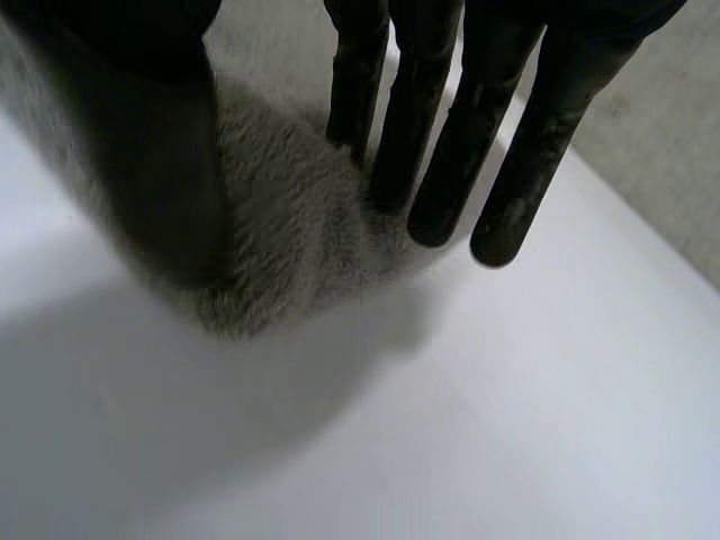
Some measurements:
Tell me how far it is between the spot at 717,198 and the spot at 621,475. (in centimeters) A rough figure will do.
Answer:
41 cm
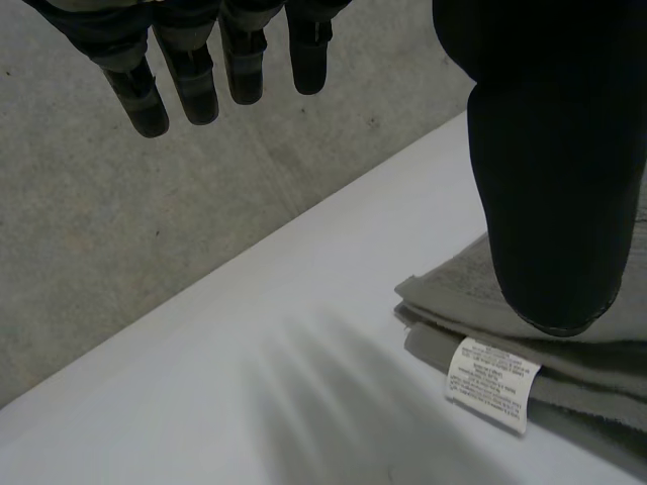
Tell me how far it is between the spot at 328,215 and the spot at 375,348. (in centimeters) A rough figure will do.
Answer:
33 cm
